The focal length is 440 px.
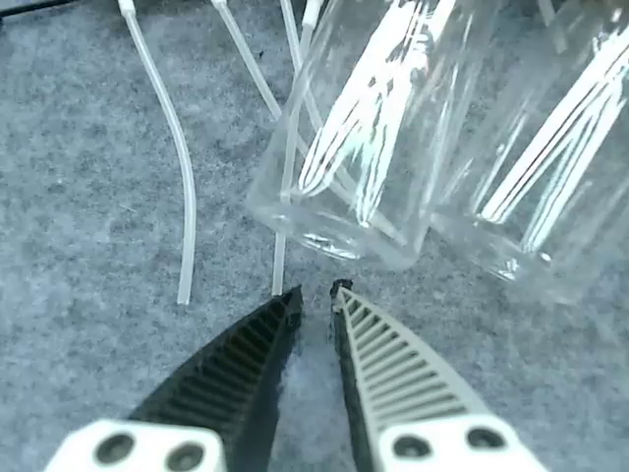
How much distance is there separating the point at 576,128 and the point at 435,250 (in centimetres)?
5.3

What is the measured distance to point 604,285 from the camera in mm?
125

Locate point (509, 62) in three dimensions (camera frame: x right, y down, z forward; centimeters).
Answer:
(5.8, -5.1, 13.1)

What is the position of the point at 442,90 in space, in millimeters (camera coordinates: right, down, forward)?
(36, -40, 124)

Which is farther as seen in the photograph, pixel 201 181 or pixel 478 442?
pixel 201 181

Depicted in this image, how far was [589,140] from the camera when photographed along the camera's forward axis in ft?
0.42

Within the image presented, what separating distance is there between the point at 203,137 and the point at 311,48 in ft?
0.14

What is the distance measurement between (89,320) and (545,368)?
138 mm

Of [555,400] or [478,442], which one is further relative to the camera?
[555,400]

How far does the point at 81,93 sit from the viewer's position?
14.5 centimetres

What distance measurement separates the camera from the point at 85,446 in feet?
0.24

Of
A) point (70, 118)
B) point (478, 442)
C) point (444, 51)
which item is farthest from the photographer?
point (70, 118)

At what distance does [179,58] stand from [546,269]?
0.421 ft

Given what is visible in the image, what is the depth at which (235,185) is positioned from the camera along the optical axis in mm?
137

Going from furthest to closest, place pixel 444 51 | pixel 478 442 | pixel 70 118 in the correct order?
pixel 70 118
pixel 444 51
pixel 478 442

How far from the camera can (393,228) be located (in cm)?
13.1

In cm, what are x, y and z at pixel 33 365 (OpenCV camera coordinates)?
(-9.0, 4.2, 14.3)

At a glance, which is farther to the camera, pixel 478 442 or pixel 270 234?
pixel 270 234

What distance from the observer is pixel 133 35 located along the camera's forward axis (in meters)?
0.14

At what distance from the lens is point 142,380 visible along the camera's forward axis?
0.455 ft

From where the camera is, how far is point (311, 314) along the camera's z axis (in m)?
0.13

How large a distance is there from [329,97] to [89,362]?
111 millimetres

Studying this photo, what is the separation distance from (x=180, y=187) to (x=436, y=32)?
0.09 metres
